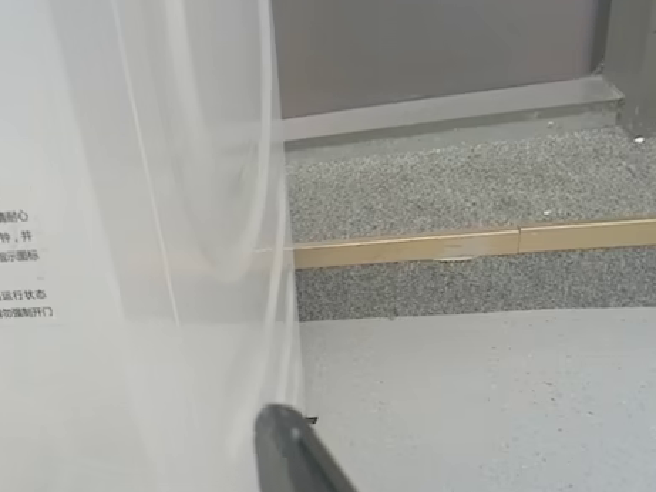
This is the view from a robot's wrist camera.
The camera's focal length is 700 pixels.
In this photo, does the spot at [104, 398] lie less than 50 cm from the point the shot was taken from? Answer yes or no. Yes.
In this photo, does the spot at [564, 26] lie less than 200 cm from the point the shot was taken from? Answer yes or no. Yes.
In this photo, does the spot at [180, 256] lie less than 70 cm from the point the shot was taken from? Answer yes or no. Yes.
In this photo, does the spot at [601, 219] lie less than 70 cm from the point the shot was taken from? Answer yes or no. No.
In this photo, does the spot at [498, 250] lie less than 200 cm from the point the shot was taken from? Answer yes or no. Yes.
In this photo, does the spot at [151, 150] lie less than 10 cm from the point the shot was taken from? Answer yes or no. No.
